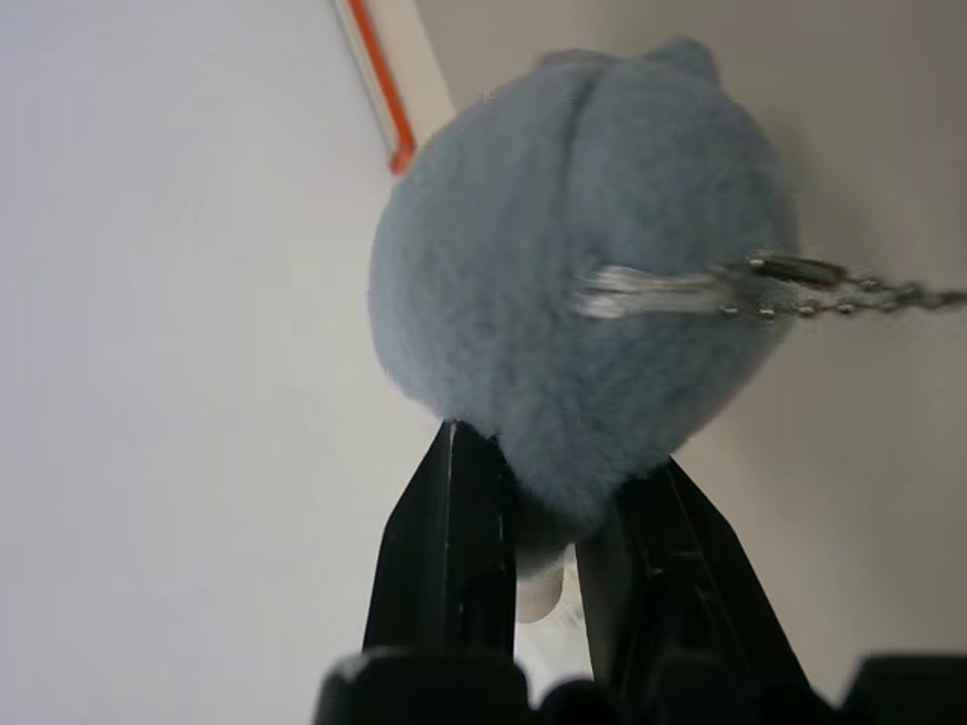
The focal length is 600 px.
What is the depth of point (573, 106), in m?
0.07
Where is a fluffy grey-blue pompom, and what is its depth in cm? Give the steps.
Location: (582, 263)
Opposite edges: (429, 408), (749, 116)
Apparent span = sqrt((749 - 429)^2 + (408 - 116)^2) = 433 px
Real span ≈ 5.3 cm
Depth = focal length * real span / apparent span = 600 * 5.3 / 433 = 7.3 cm
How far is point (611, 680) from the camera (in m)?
0.07
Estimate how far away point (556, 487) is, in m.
0.07
